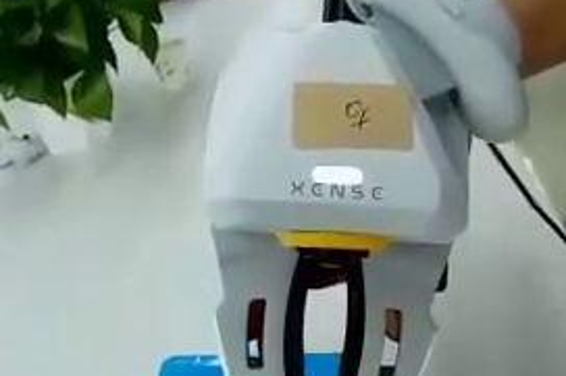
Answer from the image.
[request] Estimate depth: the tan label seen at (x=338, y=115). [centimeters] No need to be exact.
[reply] 9 centimeters
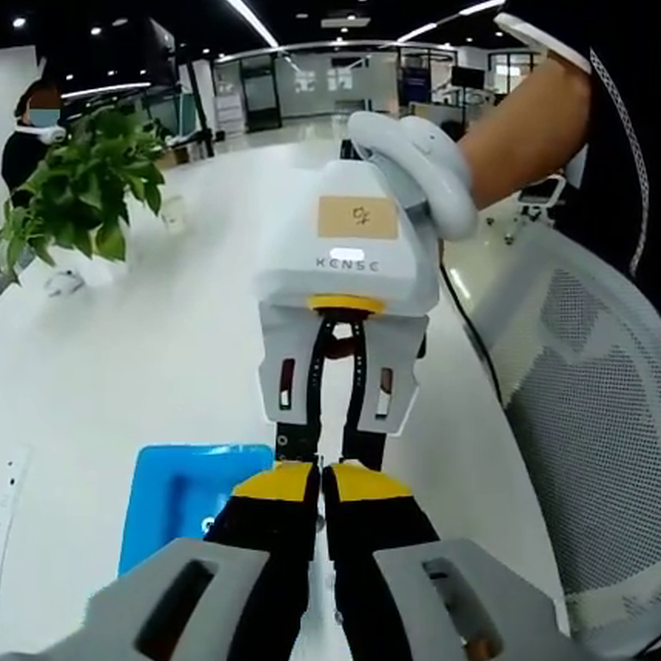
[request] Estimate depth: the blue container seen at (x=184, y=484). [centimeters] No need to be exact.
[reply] 26 centimeters
